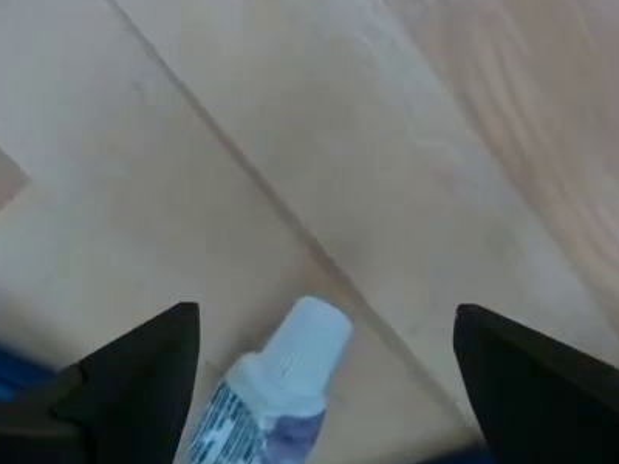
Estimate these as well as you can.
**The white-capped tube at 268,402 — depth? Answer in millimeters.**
Roughly 119 millimeters

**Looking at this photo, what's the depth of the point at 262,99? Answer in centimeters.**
Roughly 11.0 centimeters

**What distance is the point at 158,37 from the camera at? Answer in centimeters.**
Roughly 10.6 centimeters

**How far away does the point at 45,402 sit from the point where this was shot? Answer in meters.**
Roughly 0.061 meters

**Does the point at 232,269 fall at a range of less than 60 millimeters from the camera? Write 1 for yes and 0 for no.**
0

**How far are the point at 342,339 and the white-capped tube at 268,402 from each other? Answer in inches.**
Roughly 1.0 inches

